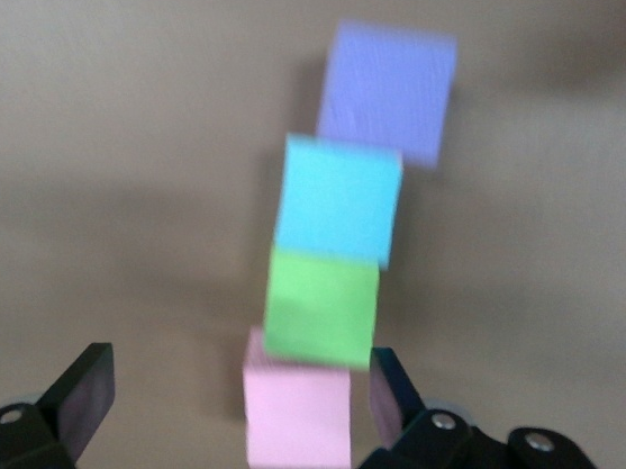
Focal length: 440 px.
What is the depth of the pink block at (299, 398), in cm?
23.2
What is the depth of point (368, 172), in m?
0.221
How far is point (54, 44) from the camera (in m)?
0.282
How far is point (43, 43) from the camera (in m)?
0.282
